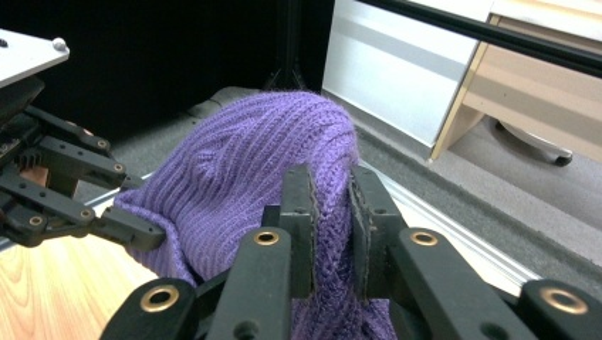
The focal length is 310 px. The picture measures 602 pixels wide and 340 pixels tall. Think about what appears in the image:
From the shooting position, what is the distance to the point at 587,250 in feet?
3.741

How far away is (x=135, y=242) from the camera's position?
0.190 metres

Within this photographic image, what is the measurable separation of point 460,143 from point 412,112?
0.364m

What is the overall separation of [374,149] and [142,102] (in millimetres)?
1127

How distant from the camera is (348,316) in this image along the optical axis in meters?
0.090

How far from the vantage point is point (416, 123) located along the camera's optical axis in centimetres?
145.1

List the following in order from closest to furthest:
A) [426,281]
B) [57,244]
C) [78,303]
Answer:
[426,281] < [78,303] < [57,244]

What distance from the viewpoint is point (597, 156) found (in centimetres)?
102.1

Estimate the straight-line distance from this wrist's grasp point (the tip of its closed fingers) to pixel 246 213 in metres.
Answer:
0.047

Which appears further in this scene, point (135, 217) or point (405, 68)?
point (405, 68)

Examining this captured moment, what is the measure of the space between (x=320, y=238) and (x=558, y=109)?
1306mm

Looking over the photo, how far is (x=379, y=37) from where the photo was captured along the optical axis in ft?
4.540

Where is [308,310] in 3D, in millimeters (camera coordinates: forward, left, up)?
(92, -2, -42)

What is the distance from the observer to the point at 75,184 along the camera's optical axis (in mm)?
213

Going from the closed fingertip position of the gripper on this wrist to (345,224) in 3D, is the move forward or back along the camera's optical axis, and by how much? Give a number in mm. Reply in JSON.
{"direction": "back", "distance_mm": 20}

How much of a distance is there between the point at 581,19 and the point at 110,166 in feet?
4.063

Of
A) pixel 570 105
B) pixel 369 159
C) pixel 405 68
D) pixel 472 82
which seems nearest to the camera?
pixel 570 105

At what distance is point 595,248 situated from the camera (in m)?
1.149

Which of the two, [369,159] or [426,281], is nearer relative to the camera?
[426,281]

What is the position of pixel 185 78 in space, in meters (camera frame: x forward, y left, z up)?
(1.500, 0.561, 0.445)

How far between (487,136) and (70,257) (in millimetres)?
1818

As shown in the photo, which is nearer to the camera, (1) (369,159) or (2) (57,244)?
(2) (57,244)

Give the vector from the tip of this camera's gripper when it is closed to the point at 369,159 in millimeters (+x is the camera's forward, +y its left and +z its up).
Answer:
(1380, -326, 57)

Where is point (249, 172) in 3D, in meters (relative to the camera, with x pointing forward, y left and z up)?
(0.145, 0.024, -0.001)

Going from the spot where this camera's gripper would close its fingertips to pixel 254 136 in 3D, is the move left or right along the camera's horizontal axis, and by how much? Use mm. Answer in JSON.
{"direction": "left", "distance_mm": 29}

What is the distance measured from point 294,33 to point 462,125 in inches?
35.94

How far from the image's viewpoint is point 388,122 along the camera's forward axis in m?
1.566
